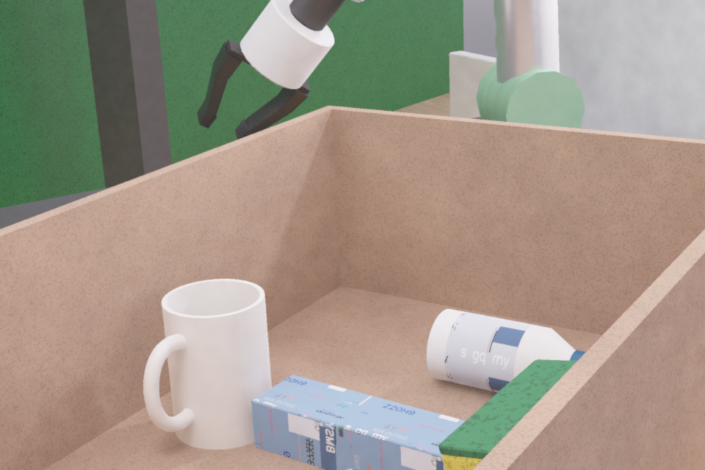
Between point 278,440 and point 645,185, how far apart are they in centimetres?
34.1

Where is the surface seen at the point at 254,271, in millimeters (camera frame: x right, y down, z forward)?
(-80, 30, 931)

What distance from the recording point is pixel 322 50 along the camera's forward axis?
3.571ft

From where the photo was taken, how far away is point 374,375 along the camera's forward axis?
0.869 meters

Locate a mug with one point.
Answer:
[211,363]

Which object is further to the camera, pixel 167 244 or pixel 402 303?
pixel 402 303

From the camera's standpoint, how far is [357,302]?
3.312ft

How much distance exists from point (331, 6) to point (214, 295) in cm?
38.0

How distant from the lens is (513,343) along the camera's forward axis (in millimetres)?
801

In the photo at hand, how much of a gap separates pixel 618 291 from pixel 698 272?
0.295 m

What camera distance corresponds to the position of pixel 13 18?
3.954m

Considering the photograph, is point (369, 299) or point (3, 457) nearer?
point (3, 457)

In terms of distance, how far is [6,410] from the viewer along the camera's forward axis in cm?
72.1

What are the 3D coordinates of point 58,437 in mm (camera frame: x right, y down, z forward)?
(-198, 136, 764)

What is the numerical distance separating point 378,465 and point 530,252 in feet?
0.945

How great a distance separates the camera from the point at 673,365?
59.2 centimetres

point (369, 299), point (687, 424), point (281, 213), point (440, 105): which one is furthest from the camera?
point (440, 105)

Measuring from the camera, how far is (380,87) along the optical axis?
5.653 m
